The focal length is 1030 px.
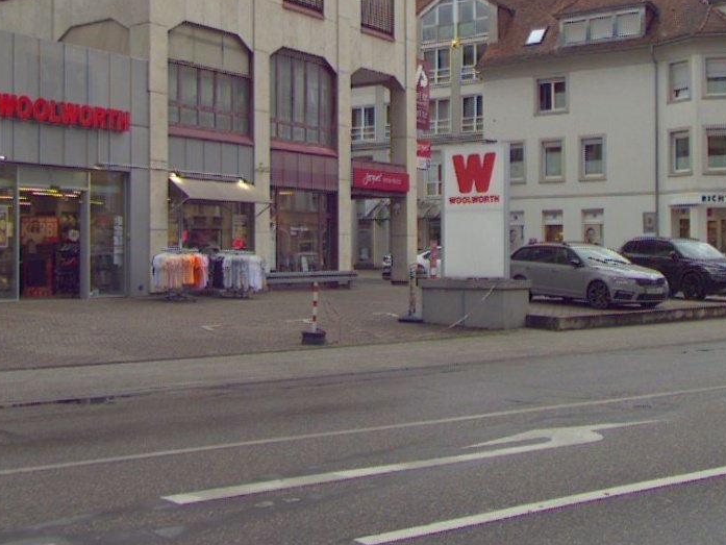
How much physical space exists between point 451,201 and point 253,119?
923 cm

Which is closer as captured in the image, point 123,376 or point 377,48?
point 123,376

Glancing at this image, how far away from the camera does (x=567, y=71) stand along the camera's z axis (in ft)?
176

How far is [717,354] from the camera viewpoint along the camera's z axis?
573 inches

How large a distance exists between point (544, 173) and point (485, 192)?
34.3 m

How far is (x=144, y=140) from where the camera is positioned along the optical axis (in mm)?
25035

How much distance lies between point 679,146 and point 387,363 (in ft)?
132

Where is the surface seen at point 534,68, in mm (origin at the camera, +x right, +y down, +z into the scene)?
(8880, -10308, 54589)

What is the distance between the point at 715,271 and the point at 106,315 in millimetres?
16397

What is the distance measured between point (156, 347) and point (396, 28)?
2269cm

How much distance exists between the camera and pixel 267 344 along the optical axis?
1600 cm

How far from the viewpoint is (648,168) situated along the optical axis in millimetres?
51621

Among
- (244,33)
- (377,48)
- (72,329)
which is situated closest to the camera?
(72,329)

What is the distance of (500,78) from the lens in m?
55.5

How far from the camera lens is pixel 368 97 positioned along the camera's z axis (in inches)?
2421

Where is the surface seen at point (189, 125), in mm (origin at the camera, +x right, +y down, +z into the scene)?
(-4596, -3703, 26575)

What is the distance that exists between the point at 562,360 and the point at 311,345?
383 centimetres

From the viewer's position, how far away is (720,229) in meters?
52.9

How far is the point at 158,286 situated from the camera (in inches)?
1008

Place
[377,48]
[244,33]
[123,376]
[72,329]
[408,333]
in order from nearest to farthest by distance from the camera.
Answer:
[123,376] < [72,329] < [408,333] < [244,33] < [377,48]

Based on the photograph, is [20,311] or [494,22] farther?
[494,22]

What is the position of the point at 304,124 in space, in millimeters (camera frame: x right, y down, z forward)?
(-1846, -4436, 31845)

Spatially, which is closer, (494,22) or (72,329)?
(72,329)
